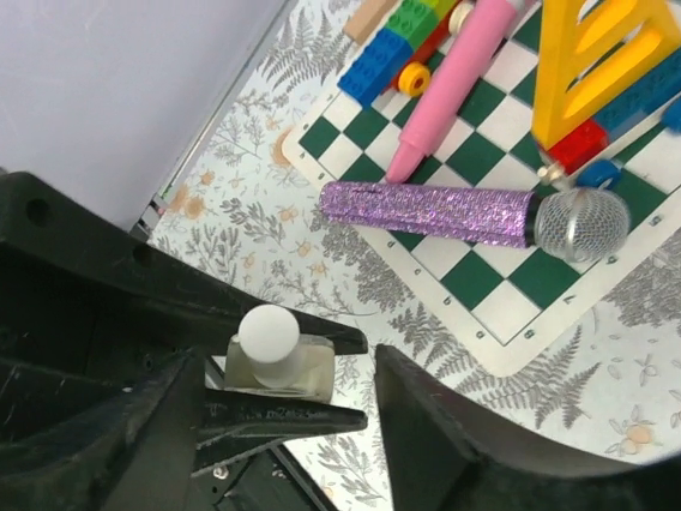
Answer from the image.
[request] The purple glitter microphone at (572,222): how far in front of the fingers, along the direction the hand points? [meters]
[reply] 0.166
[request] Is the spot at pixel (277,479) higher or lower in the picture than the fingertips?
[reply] Lower
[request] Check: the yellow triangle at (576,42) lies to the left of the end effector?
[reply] No
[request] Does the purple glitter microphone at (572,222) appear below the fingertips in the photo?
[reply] No
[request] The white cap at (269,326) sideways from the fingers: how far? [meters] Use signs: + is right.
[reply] -0.005
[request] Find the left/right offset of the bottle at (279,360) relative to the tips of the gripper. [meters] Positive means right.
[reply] -0.002
